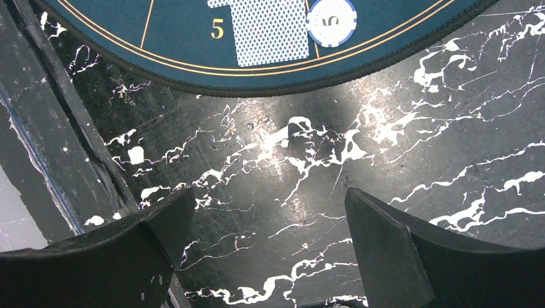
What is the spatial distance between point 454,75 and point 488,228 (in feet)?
0.457

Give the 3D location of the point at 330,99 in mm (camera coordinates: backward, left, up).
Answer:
(-245, -50, 50)

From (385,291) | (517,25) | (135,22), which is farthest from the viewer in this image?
(135,22)

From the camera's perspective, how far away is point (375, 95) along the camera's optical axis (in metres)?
0.237

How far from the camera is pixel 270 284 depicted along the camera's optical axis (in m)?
0.304

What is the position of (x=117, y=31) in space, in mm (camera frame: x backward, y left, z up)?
(-264, 148, 120)

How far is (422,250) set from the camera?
0.072m

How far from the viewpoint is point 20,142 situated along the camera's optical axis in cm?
32.2

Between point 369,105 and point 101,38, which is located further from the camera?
point 101,38

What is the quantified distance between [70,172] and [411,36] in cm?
38.1

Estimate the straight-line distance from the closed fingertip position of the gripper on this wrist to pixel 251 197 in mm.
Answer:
137

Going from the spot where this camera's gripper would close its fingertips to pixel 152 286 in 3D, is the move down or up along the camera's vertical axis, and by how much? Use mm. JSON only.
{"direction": "down", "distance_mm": 27}

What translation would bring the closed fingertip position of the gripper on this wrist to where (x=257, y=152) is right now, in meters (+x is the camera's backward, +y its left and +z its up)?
(-0.121, 0.013, 0.023)

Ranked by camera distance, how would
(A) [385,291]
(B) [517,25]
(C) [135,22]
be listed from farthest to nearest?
(C) [135,22] → (B) [517,25] → (A) [385,291]

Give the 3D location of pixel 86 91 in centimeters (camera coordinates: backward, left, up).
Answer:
(-29.1, 19.7, 6.9)

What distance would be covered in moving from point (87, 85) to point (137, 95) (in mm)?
59

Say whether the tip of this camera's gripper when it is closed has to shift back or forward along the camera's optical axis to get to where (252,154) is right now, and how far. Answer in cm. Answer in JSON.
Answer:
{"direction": "forward", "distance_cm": 12.2}

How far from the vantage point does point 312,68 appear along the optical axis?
237 millimetres

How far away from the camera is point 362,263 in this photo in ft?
0.404

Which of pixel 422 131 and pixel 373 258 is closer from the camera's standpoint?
pixel 373 258

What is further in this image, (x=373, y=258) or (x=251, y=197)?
(x=251, y=197)

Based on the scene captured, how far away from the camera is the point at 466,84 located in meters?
0.222

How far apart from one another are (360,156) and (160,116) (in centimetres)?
19.9

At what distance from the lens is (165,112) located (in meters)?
0.279

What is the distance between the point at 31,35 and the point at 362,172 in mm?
369

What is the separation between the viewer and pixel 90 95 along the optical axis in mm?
291

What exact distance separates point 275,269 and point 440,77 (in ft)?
0.788
